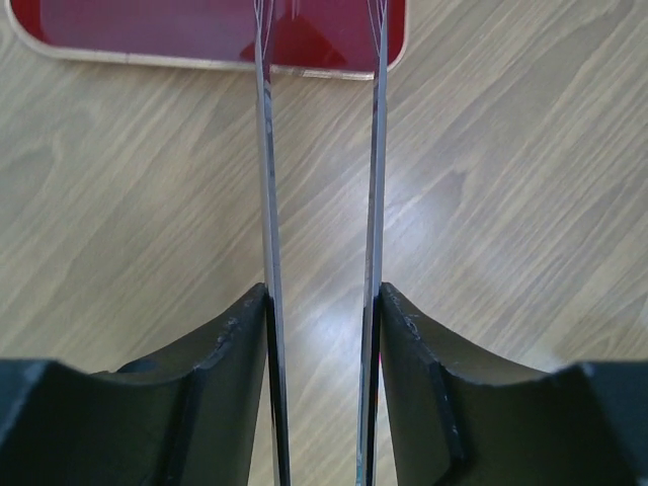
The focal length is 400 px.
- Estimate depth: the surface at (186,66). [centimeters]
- The camera is separated from the surface at (186,66) by 25.0cm.
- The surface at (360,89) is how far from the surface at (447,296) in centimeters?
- Straight-line distance, the surface at (447,296) to the surface at (360,89): 15.6cm.
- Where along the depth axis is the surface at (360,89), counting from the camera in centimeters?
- From the lens, the surface at (360,89) is about 26.9cm away.
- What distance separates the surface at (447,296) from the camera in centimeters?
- The surface at (447,296) has a depth from the camera of 28.3cm.
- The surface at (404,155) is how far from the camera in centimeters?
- The surface at (404,155) sits 27.5cm from the camera.
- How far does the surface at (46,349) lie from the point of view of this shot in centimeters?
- The surface at (46,349) is at a depth of 25.6cm.
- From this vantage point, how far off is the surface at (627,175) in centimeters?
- The z-distance from the camera to the surface at (627,175) is 29.4cm.
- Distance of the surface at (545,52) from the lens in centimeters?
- The distance between the lens and the surface at (545,52) is 28.2cm.
